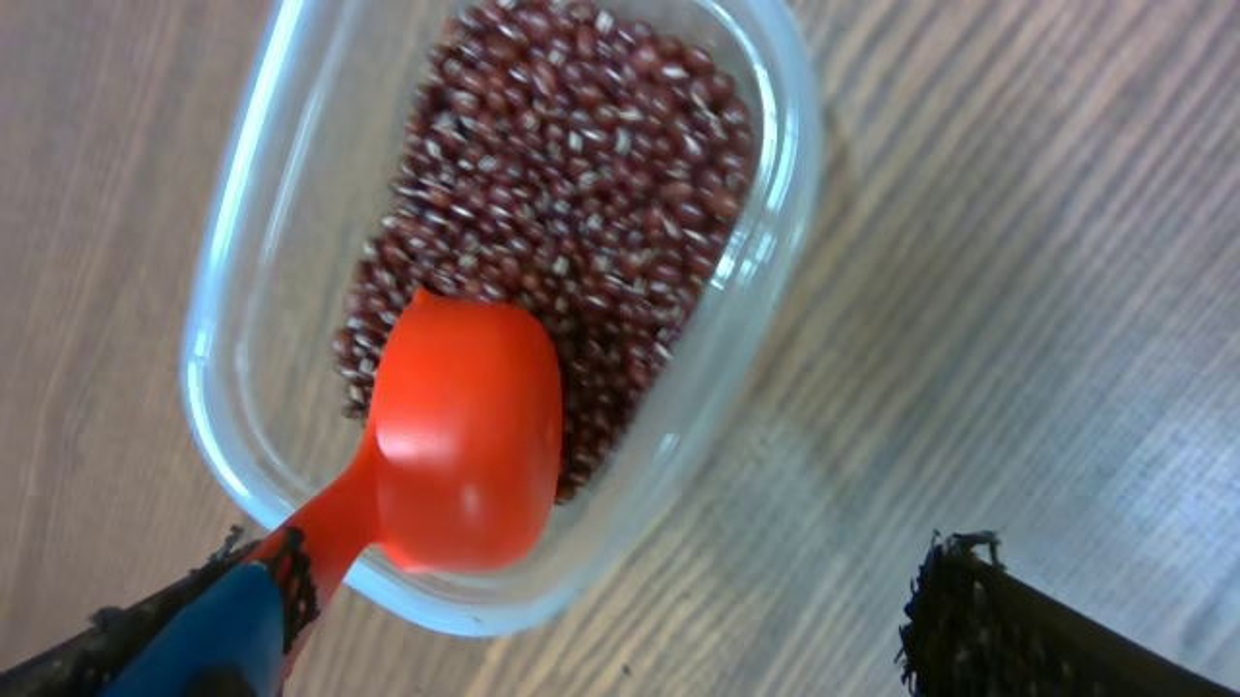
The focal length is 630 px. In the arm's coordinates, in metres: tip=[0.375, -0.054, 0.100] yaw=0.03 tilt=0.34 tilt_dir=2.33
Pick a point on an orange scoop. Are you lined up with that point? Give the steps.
Orange scoop: at (440, 494)
Where the gripper would land: (695, 401)
Offset right in the image ≈ -0.045 m
Offset up in the image ≈ -0.004 m
Image right, in the arm's axes = (cos(yaw), sin(yaw)) = (cos(0.03), sin(0.03)) = (1.000, 0.030)
Image up, in the arm's axes = (-sin(yaw), cos(yaw)) = (-0.030, 1.000)
Move = offset right × image right + offset up × image up = -0.045 × (1.000, 0.030) + (-0.004) × (-0.030, 1.000) = (-0.045, -0.005) m
Target = tip + move = (0.375, -0.054) + (-0.045, -0.005) = (0.330, -0.059) m
Distance to move = √((-0.045)² + (-0.005)²) = 0.045 m
Lined up (within 0.02 m)? 0.045 ≥ 0.02, so no
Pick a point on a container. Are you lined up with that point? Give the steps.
Container: at (316, 146)
Where the gripper would land: (695, 401)
Offset right in the image ≈ -0.084 m
Offset up in the image ≈ 0.072 m
Image right, in the arm's axes = (cos(yaw), sin(yaw)) = (cos(0.03), sin(0.03)) = (1.000, 0.030)
Image up, in the arm's axes = (-sin(yaw), cos(yaw)) = (-0.030, 1.000)
Move = offset right × image right + offset up × image up = -0.084 × (1.000, 0.030) + 0.072 × (-0.030, 1.000) = (-0.086, 0.069) m
Target = tip + move = (0.375, -0.054) + (-0.086, 0.069) = (0.289, 0.015) m
Distance to move = √((-0.086)² + 0.069²) = 0.110 m
Lined up (within 0.02 m)? 0.110 ≥ 0.02, so no
